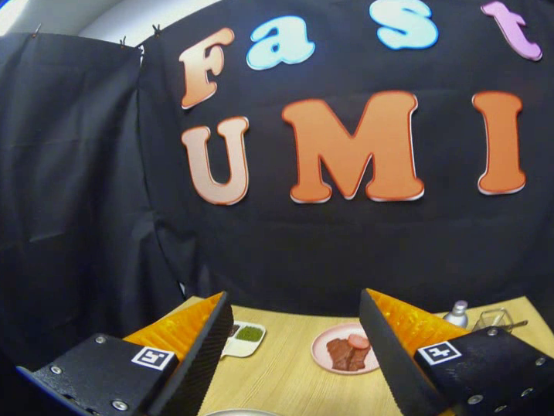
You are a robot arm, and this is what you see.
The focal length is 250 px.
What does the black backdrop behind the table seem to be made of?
It seems to be made of fabric, hung like a curtain.
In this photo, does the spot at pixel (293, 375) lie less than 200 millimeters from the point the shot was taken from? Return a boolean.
false
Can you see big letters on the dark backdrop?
Yes, there are large colourful letters on the dark backdrop.
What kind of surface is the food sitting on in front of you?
A light wooden table.
